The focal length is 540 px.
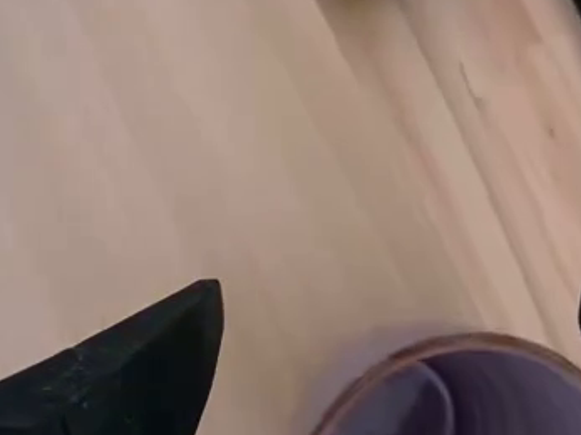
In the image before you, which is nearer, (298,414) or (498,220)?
(298,414)

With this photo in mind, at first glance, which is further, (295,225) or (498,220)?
(498,220)

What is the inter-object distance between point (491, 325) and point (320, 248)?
0.658 ft

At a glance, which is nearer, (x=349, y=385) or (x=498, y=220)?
(x=349, y=385)

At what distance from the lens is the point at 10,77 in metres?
0.230

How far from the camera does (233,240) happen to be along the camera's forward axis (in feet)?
0.744

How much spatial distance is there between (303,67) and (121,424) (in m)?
0.188

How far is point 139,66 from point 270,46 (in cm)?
5.4

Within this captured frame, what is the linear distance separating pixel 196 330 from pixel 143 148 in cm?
14.9

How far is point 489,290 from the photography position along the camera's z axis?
0.371 m

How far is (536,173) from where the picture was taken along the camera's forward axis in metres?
0.382

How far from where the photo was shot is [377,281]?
8.92 inches

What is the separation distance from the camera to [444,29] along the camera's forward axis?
0.391 m

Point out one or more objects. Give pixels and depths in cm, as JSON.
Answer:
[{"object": "lavender mug", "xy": [449, 419], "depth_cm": 21.5}]

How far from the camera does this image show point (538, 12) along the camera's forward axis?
39.5cm

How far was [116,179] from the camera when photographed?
8.96 inches

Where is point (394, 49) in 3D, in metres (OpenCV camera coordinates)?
(0.076, -0.122, 0.388)

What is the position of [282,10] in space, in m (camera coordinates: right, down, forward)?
(-0.003, -0.090, 0.238)
